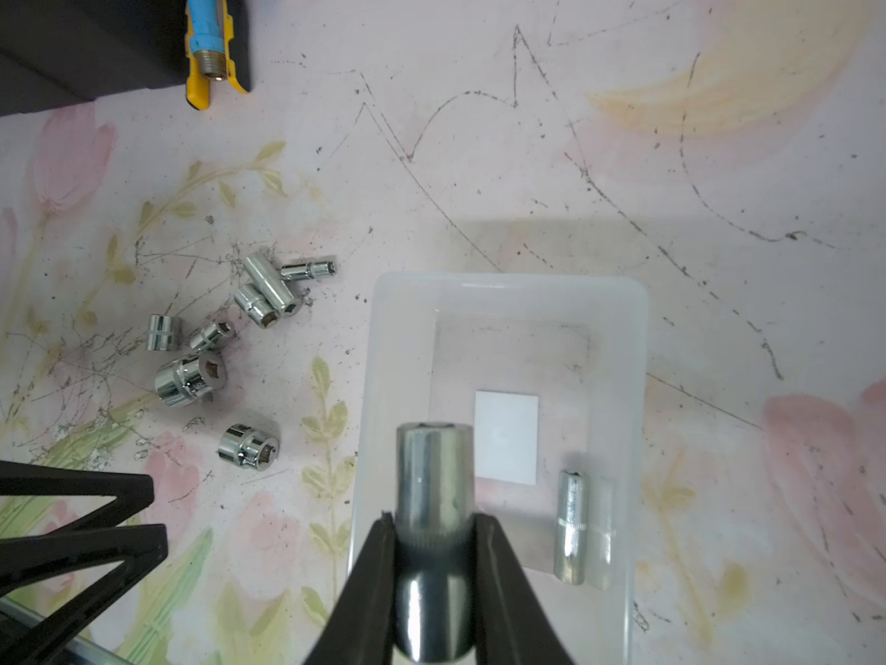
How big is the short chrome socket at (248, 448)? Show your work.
Physical size ≈ 3.6 cm
Edges: (222, 436), (273, 460)
Apparent size = √((273 − 222)² + (460 − 436)²) = 56 px
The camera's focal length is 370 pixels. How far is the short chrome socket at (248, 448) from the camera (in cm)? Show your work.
Depth = focal length × physical size ÷ apparent size = 370 × 3.6 ÷ 56 = 23.8 cm
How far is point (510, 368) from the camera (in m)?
0.216
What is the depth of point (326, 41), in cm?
27.7
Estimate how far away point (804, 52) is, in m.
0.189
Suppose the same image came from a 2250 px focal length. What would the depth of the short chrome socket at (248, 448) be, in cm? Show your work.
Depth = focal length × physical size ÷ apparent size = 2250 × 3.6 ÷ 56 = 144.6 cm
